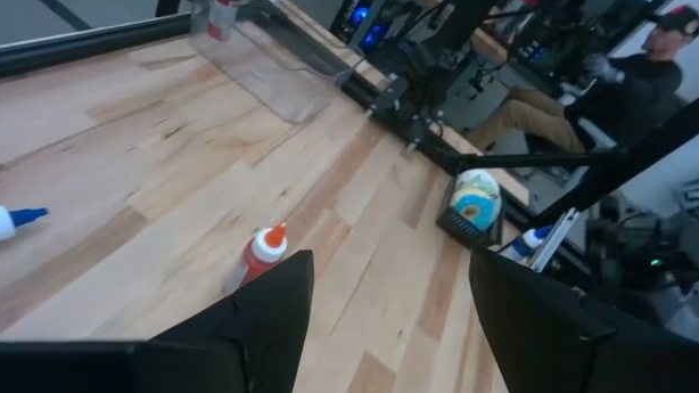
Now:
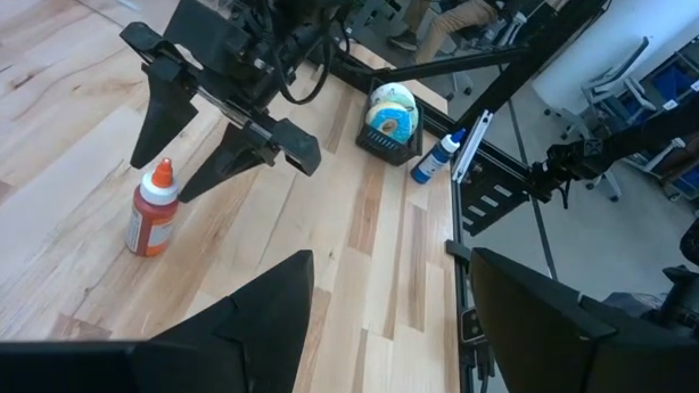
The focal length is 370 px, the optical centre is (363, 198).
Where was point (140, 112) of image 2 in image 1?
[253, 168]
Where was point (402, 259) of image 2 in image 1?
[470, 351]
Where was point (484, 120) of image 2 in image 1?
[569, 218]
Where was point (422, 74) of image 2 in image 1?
[508, 164]
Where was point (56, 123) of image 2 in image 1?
[189, 170]
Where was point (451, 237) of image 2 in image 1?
hidden
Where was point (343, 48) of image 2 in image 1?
[433, 130]
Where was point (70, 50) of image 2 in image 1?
[210, 110]
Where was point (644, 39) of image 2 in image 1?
out of view
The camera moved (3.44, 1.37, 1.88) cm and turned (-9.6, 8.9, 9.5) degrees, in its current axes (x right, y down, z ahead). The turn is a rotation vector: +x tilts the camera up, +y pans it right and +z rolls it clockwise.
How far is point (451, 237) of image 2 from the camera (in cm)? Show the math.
Match in image 1: hidden, so can't triangulate
Depth ~ 60.9 cm
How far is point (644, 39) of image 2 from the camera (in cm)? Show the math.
Match in image 1: out of view, so can't triangulate
Depth ~ 381.6 cm
